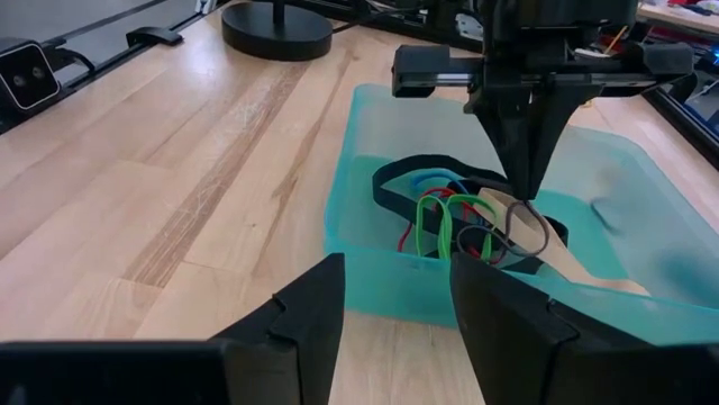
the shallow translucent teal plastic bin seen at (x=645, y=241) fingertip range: 27.6cm.
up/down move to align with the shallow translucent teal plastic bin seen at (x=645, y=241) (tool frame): 7.1cm down.
